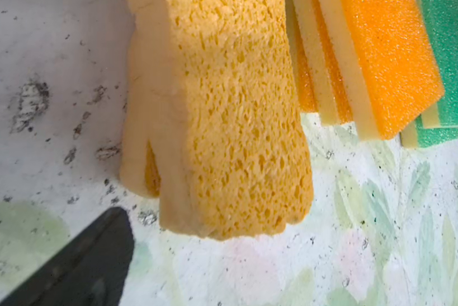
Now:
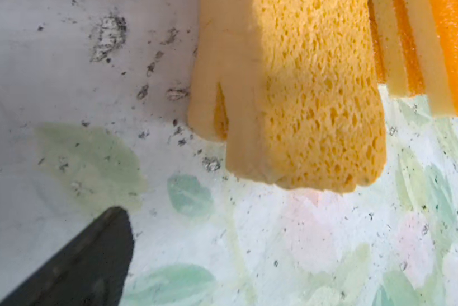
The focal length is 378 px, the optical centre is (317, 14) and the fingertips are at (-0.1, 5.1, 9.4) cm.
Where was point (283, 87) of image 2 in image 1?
[210, 144]
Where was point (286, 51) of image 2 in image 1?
[212, 108]
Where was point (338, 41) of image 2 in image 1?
[263, 90]
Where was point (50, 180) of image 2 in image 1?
out of view
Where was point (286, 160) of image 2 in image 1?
[215, 214]
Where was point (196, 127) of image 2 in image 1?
[129, 184]
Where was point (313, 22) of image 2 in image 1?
[238, 75]
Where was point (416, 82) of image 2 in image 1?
[345, 111]
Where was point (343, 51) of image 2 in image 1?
[268, 99]
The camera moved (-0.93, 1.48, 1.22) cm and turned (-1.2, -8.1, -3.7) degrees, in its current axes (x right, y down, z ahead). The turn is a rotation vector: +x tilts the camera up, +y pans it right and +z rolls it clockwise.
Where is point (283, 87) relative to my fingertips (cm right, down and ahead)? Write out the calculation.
In image 1: (210, 144)
Lens distortion: small, but non-square pixels can throw off triangulation
Depth ≈ 12.1 cm
Right of the camera = (x − centre x) × depth ÷ focal length = (283 − 317) × 12.1 ÷ 378 = -1.1 cm
Down from the camera = (y − centre y) × depth ÷ focal length = (87 − 14) × 12.1 ÷ 378 = 2.3 cm
From the fingertips = (right, down, depth) − fingertips = (-1.1, 2.3, 12.1) − (-0.1, 5.1, 9.4) = (-1.0, -2.8, 2.7) cm
Between the fingers? no
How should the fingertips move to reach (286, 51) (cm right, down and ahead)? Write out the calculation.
In image 1: (212, 108)
Lens distortion: small, but non-square pixels can throw off triangulation
Depth ≈ 12.4 cm
Right of the camera = (x − centre x) × depth ÷ focal length = (286 − 317) × 12.4 ÷ 378 = -1.0 cm
Down from the camera = (y − centre y) × depth ÷ focal length = (51 − 14) × 12.4 ÷ 378 = 1.2 cm
From the fingertips = (right, down, depth) − fingertips = (-1.0, 1.2, 12.4) − (-0.1, 5.1, 9.4) = (-0.9, -3.9, 3.0) cm
Between the fingers? no
